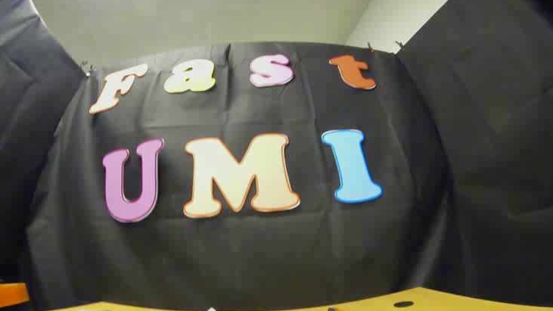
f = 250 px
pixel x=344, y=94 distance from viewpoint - 42 in
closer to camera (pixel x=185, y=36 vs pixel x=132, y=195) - Pixel x=132, y=195
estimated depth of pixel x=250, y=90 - 40 in
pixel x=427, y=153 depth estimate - 36 in
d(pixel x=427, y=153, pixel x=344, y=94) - 19 in
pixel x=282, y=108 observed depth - 38 in
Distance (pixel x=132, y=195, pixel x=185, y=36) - 81 in
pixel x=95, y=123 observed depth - 35 in
